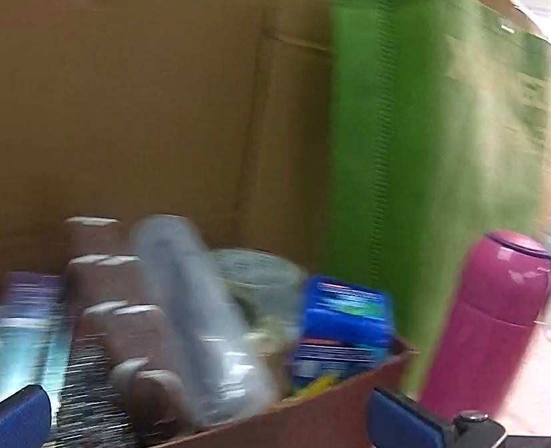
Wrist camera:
From the look of it, the point at (48, 142) is 12.8 inches from the camera.
Between the point at (48, 142) and the point at (17, 265), the distance is 3.8 inches.
The direct distance between the point at (149, 139) and the point at (23, 314) works out to 7.5 inches.
The depth at the point at (446, 338) is 12.1 inches.
